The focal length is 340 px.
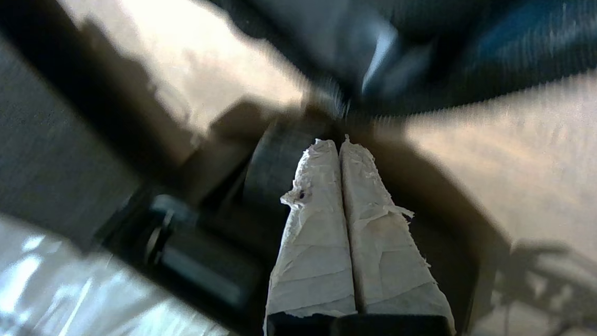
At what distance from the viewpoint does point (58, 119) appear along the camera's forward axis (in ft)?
1.805

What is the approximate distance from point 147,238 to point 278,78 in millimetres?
226

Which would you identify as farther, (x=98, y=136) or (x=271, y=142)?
(x=98, y=136)

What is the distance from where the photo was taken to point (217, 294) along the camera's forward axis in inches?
10.54

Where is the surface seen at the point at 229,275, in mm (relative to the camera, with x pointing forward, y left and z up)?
(274, 55, -87)

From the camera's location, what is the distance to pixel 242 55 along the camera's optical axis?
40.9cm

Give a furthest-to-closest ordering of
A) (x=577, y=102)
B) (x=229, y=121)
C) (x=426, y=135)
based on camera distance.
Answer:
(x=229, y=121)
(x=426, y=135)
(x=577, y=102)

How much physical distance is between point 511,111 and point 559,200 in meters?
0.115

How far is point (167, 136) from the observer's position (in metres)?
0.702

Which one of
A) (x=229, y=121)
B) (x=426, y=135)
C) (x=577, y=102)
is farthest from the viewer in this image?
(x=229, y=121)

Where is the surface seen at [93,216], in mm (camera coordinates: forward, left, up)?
(643, 384, -91)

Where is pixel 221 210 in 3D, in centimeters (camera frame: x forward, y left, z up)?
(32.5, 7.3, -4.1)

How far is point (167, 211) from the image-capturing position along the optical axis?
330 millimetres

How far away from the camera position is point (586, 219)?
0.318 m

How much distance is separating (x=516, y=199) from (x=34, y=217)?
0.693m

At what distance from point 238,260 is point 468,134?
243 millimetres

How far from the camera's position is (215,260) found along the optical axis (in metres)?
0.283

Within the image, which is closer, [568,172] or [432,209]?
[568,172]

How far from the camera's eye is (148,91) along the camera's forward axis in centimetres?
59.4

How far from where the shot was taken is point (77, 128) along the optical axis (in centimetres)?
58.3

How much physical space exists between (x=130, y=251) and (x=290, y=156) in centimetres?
17.2

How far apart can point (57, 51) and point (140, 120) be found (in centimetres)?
18.4

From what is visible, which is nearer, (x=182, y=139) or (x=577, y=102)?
(x=577, y=102)
